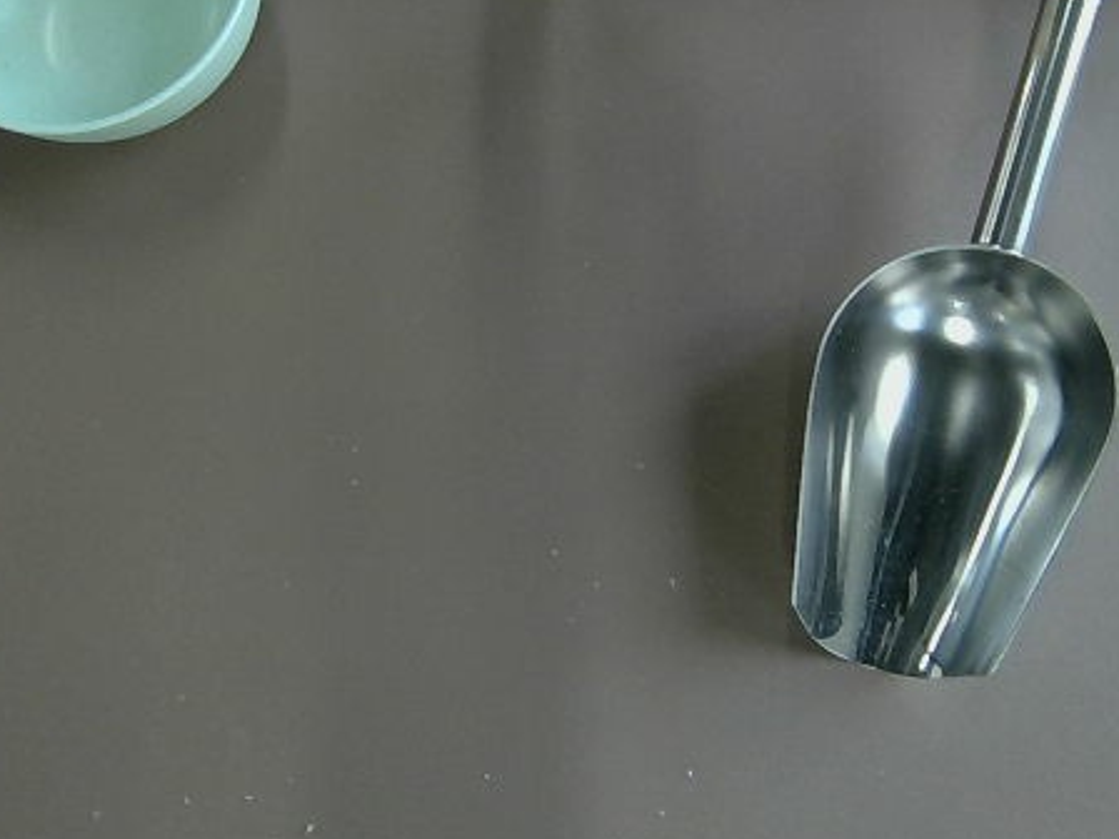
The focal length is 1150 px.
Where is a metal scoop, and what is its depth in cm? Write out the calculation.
Location: (960, 403)
Opposite edges: (851, 296), (1110, 360)
Size in the image = sqrt((1110 - 851)**2 + (360 - 296)**2) = 267 px
True size ~ 8.5 cm
Distance from the camera = focal length * true size / size in the image = 1150 * 8.5 / 267 = 36.6 cm
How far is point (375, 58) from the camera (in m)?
0.460
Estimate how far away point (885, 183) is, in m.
0.436
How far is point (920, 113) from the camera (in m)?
0.441
